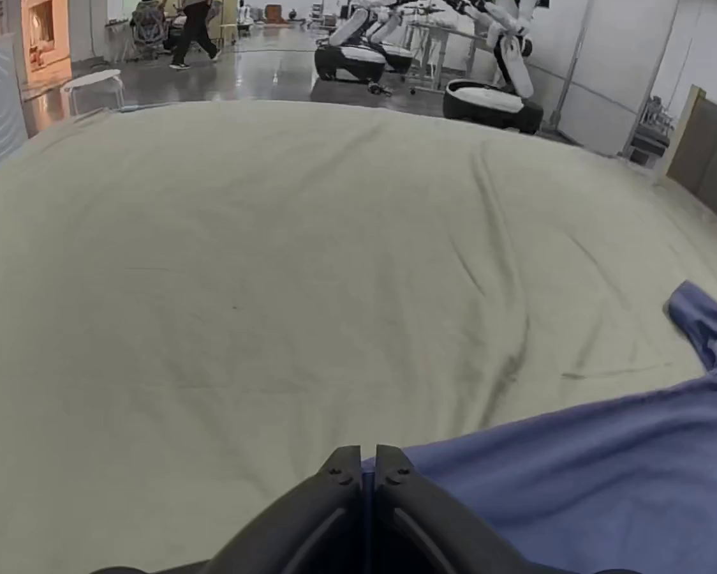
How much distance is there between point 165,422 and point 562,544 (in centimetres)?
23.2

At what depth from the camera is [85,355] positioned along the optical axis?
0.22 m

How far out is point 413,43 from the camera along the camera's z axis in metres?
4.42

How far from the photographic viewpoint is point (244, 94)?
293.6 centimetres

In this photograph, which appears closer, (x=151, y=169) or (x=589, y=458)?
(x=589, y=458)

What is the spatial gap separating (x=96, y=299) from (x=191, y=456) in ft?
0.58

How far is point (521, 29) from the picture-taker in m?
1.84

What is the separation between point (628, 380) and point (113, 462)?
0.39 m

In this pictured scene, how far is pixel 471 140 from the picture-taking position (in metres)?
0.71

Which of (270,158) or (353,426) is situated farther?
(270,158)

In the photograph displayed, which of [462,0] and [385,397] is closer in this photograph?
[385,397]

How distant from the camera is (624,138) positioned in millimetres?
2219

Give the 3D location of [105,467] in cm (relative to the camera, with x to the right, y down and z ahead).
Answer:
(-15.1, 10.5, 16.3)

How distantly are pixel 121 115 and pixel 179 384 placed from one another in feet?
2.61

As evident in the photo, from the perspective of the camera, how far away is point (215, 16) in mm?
5465

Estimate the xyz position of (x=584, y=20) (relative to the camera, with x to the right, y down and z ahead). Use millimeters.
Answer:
(2058, -2490, 2311)

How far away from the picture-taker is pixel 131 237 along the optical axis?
33.0 cm
